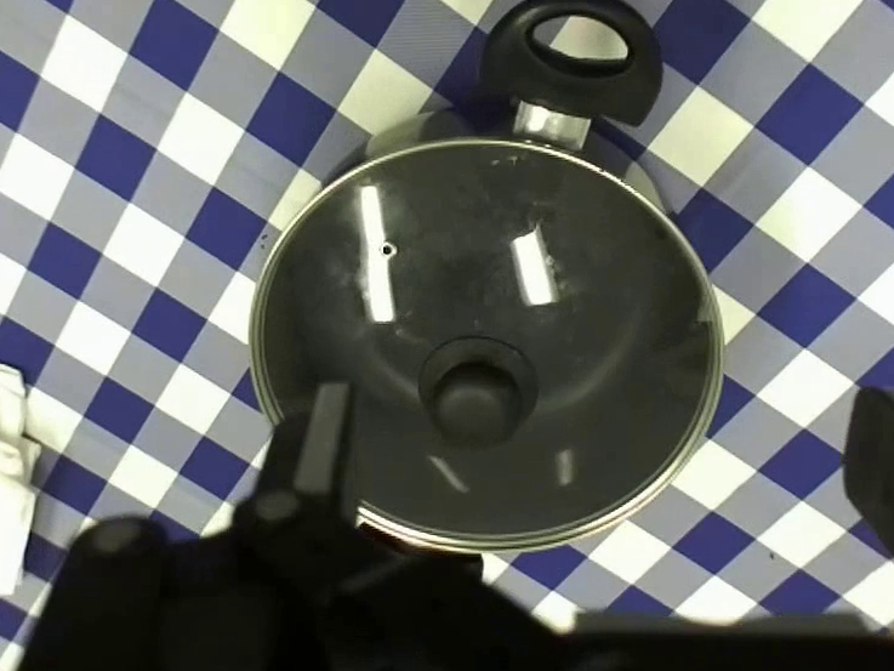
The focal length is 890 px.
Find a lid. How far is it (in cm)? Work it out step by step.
Position in the image: (602, 340)
Edge pixels: (341, 177), (640, 507)
Span in the image = √((640 − 341)² + (507 − 177)²) = 445 px
True span ≈ 24.5 cm
Distance = focal length × true span / span in the image = 890 × 24.5 / 445 = 49.0 cm
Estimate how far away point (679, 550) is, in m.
0.646
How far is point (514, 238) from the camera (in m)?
0.442
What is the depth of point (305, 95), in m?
0.524
